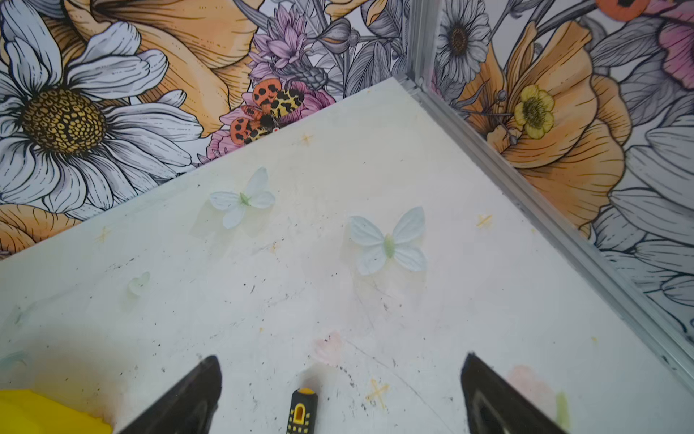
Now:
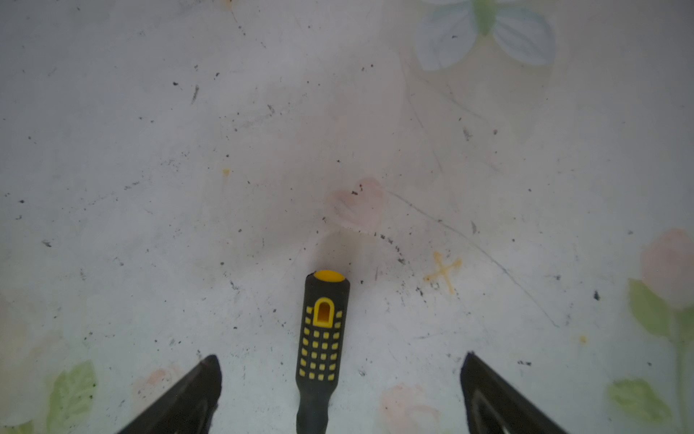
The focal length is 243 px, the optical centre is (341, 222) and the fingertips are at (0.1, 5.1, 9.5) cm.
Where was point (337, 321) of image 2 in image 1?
[307, 420]
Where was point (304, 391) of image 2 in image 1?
out of view
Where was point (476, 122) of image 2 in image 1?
[389, 300]
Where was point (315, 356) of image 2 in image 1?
out of view
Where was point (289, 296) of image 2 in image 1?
[285, 407]
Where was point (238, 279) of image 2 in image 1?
[257, 395]
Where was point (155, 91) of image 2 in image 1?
[234, 288]
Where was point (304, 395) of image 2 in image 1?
out of view
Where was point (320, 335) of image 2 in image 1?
[296, 429]
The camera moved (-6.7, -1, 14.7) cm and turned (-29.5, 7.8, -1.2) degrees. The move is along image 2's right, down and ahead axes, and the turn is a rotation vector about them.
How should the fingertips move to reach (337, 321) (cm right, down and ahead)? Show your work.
Same point in image 1: (307, 420)
Lens distortion: small
Corrected for the turn = (307, 420) rotated by (29.5, -7.8, 1.2) degrees = (281, 265)
Disparity in x = 281 − 337 = -56 px
Pixels from centre = 281 − 341 = -60 px
Depth = (focal length × move right − pixels from centre × move ahead) / disparity = (243 × (-6.7) − (-60) × 14.7) / (-56) = (-1628.1 − (-882)) / (-56) = -746.1 / (-56) = 13.3 cm
Right of the camera ≈ -0.2 cm
Down from the camera ≈ 5.1 cm
Offset = (right, down, depth) − fingertips = (-0.2, 5.1, 13.3) − (0.1, 5.1, 9.5) = (-0.3, 0.0, 3.8) cm
Between the fingers? no
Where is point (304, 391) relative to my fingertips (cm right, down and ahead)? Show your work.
Same point in image 1: out of view, so can't triangulate
Depth by eye ≈ 14.0 cm
Right of the camera ≈ -2.2 cm
Down from the camera ≈ 9.0 cm
Offset = (right, down, depth) − fingertips = (-2.2, 9.0, 14.0) − (0.1, 5.1, 9.5) = (-2.3, 3.9, 4.5) cm
Between the fingers? no
